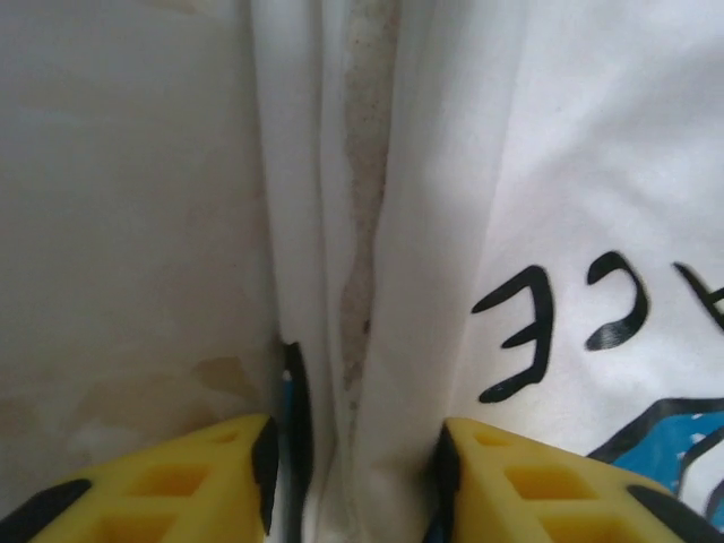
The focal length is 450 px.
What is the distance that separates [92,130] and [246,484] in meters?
0.06

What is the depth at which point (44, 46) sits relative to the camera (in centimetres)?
6.9

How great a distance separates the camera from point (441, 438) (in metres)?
0.09

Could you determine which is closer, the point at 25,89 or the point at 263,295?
the point at 25,89

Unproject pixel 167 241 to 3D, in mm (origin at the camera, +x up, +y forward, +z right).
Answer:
(6, 82, -34)

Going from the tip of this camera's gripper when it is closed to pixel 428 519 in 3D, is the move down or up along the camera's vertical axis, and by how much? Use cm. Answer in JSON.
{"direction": "down", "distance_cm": 1.8}

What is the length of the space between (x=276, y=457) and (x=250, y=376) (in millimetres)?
18

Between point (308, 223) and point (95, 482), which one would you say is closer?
point (95, 482)

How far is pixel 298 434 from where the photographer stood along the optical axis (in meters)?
0.10

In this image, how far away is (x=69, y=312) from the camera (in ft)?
0.25

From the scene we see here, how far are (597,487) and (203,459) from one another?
2.38 inches

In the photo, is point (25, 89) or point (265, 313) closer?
point (25, 89)

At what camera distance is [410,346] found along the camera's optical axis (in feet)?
0.29

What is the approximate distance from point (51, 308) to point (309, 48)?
0.07 meters

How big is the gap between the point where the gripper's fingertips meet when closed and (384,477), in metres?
0.009

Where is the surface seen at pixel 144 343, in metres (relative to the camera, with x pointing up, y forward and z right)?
(-0.013, 0.082, -0.039)

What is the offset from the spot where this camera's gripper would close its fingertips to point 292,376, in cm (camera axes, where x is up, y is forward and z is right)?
(1.3, 0.1, -1.4)

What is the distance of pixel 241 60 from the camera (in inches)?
3.33

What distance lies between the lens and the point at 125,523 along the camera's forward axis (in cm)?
6.0

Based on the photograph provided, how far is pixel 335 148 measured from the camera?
3.52 inches

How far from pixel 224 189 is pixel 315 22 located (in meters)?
0.04

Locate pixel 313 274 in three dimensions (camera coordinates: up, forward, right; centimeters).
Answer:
(0.0, 9.2, -0.8)

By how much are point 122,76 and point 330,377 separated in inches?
2.69

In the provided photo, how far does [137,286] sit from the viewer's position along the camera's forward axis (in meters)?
0.08

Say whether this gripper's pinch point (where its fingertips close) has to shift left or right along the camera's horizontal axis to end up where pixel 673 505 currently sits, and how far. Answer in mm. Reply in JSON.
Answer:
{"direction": "right", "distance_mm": 42}
